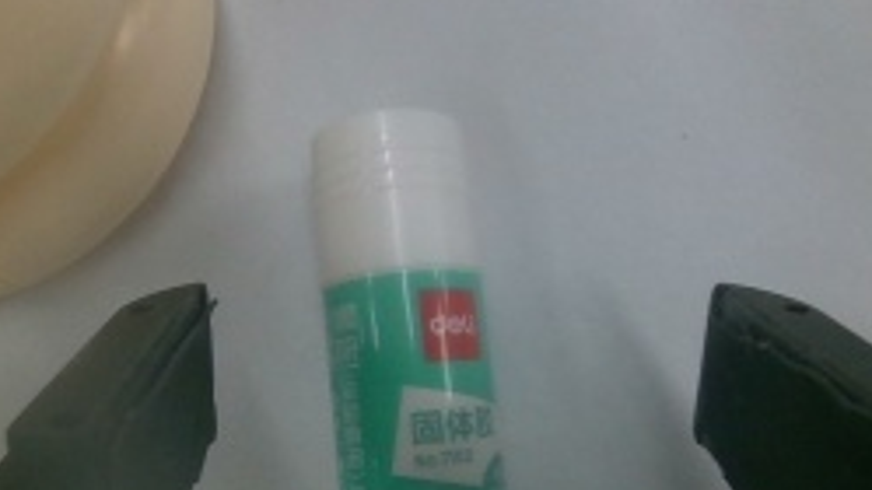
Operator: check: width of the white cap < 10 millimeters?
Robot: No
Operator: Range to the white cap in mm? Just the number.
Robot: 113
